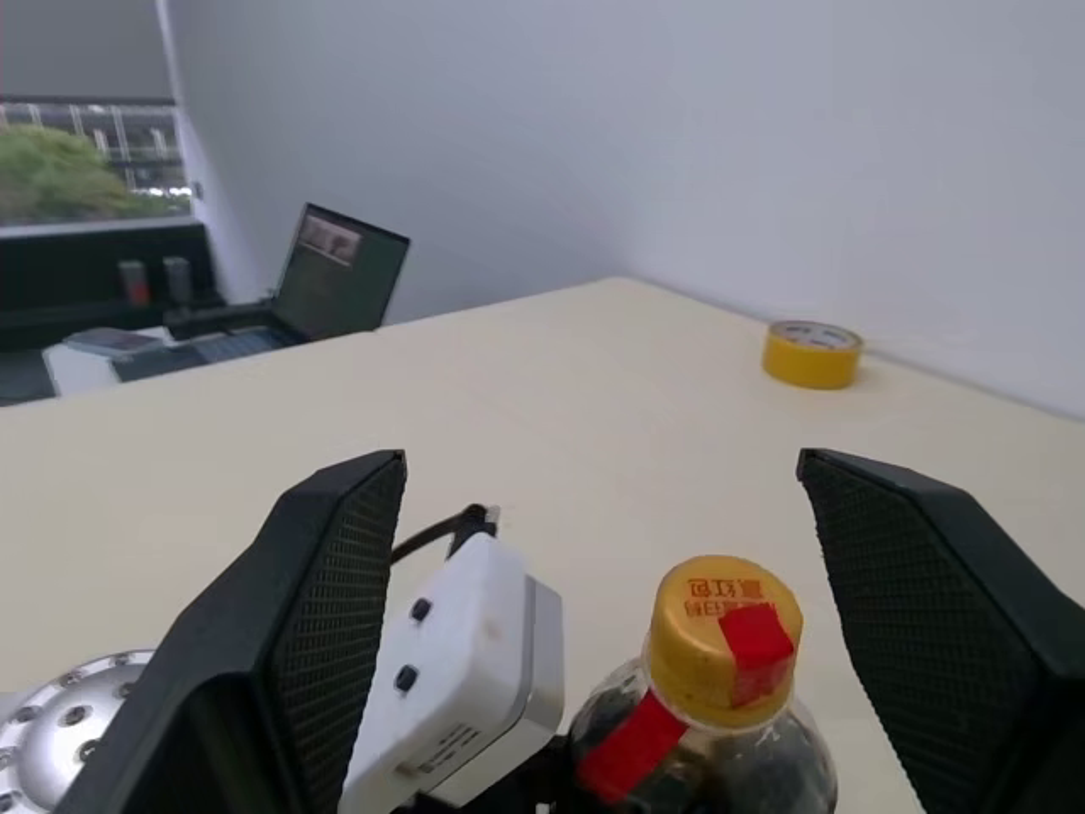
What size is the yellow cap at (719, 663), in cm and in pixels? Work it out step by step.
Actual size ≈ 3.3 cm
Opposite edges: (708, 722), (739, 559)
Apparent size = √((739 - 708)² + (722 - 559)²) = 166 px
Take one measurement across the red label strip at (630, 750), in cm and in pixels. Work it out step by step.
Actual size ≈ 1.1 cm
Opposite edges: (611, 732), (650, 770)
Apparent size = √((650 - 611)² + (770 - 732)²) = 54 px
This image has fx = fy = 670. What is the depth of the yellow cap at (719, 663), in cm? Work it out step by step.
Distance from the camera = focal length × actual size / apparent size = 670 × 3.3 / 166 = 13.3 cm
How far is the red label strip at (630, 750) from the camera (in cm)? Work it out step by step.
Distance from the camera = focal length × actual size / apparent size = 670 × 1.1 / 54 = 13.6 cm
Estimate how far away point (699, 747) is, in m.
0.138
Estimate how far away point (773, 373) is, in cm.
59.8
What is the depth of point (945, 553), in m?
0.070
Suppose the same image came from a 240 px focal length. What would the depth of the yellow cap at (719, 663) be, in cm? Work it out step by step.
Distance from the camera = focal length × actual size / apparent size = 240 × 3.3 / 166 = 4.8 cm
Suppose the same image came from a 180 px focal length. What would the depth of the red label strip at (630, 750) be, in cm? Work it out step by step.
Distance from the camera = focal length × actual size / apparent size = 180 × 1.1 / 54 = 3.7 cm
